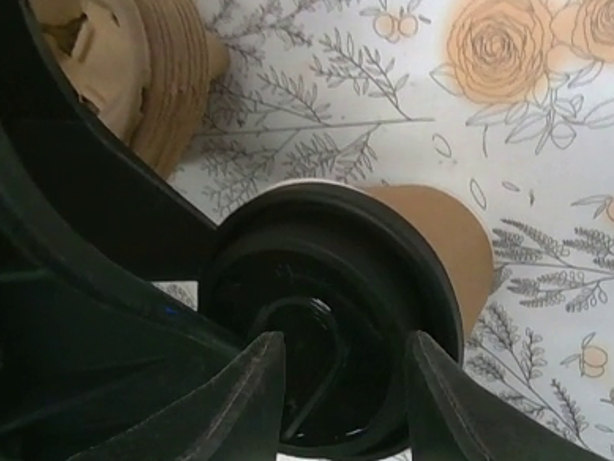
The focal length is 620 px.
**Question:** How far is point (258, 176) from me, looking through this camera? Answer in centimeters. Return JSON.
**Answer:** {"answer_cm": 30.5}

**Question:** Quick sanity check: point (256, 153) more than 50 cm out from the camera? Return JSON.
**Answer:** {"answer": false}

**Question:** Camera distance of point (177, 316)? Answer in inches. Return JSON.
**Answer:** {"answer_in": 6.3}

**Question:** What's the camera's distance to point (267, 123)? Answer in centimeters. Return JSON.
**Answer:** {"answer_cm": 29.6}

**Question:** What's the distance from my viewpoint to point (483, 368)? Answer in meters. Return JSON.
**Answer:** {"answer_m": 0.265}

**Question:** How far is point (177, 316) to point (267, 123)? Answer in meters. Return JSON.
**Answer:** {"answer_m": 0.154}

